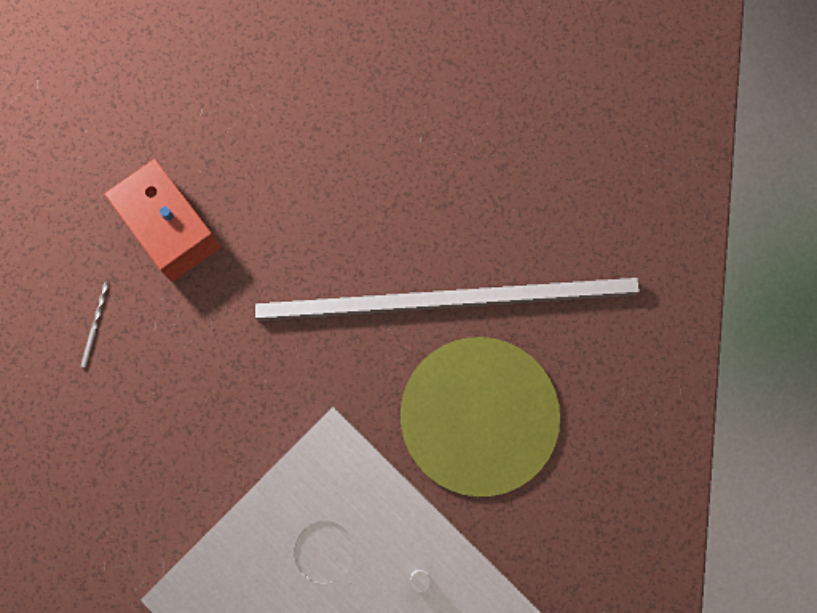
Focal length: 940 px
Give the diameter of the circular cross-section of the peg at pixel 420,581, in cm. 1.2
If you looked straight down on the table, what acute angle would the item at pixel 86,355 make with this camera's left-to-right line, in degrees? 79
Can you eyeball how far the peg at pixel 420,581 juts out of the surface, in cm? 2.6
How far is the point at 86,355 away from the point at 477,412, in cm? 25.6
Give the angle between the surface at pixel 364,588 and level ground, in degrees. 0
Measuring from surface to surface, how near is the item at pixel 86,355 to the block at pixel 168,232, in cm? 3.3
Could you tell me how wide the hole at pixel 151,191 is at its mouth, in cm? 0.8
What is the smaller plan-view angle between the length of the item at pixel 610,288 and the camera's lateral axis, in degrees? 4
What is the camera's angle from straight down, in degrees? 13
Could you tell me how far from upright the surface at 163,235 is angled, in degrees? 90
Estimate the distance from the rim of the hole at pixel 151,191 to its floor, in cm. 0.7
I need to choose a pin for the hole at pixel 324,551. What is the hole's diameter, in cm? 3.7
